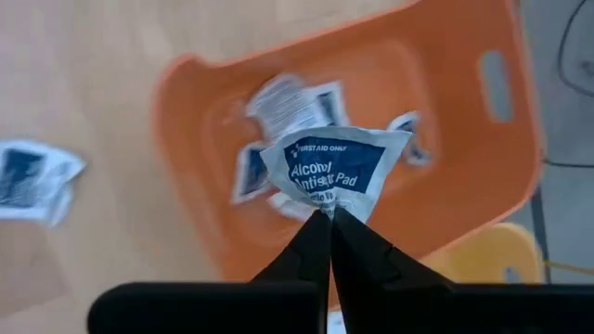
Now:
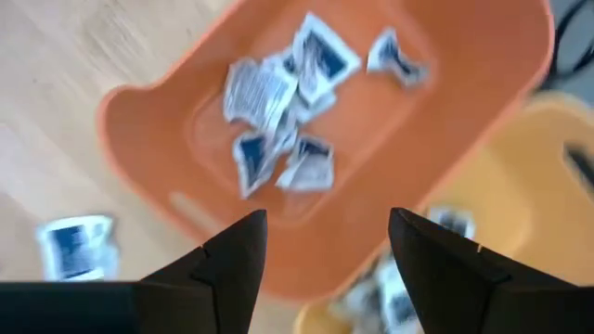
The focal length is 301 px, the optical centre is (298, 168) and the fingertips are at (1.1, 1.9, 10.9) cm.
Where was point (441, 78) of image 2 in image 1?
[436, 170]
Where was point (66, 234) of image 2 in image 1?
[23, 158]
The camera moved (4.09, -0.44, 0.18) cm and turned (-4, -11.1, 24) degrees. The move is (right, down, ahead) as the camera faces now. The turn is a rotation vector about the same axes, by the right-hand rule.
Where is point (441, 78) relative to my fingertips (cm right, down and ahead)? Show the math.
In image 1: (436, 170)
Lens distortion: small
Corrected for the turn = (436, 170) rotated by (4, 11.1, -24) degrees = (497, 72)
Disparity in x = 497 − 441 = 56 px
Pixels from centre = 497 − 298 = 199 px
Depth = (focal length × move right − pixels from centre × move ahead) ÷ disparity = (301 × 4.09 − 199 × 0.18) ÷ 56 = (1231.09 − 35.82) ÷ 56 = 1195.27 ÷ 56 = 21.3 cm
Right of the camera = (x − centre x) × depth ÷ focal length = (441 − 298) × 21.3 ÷ 301 = 10.1 cm
Down from the camera = (y − centre y) × depth ÷ focal length = (78 − 168) × 21.3 ÷ 301 = -6.4 cm
From the fingertips = (right, down, depth) − fingertips = (10.1, -6.4, 21.3) − (1.1, 1.9, 10.9) = (9.0, -8.3, 10.4) cm
Is that point where the fingertips would close? no
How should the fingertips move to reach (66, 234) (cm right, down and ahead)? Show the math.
In image 1: (23, 158)
Lens distortion: small
Corrected for the turn = (23, 158) rotated by (4, 11.1, -24) degrees = (127, 226)
Disparity in x = 127 − 66 = 61 px
Pixels from centre = 127 − 298 = -171 px
Depth = (focal length × move right − pixels from centre × move ahead) ÷ disparity = (301 × 4.09 − (-171) × 0.18) ÷ 61 = (1231.09 − (-30.78)) ÷ 61 = 1261.87 ÷ 61 = 20.7 cm
Right of the camera ≈ -16.2 cm
Down from the camera ≈ 4.6 cm
From the fingertips = (right, down, depth) − fingertips = (-16.2, 4.6, 20.7) − (1.1, 1.9, 10.9) = (-17.3, 2.7, 9.8) cm
Is that point where the fingertips would close? no
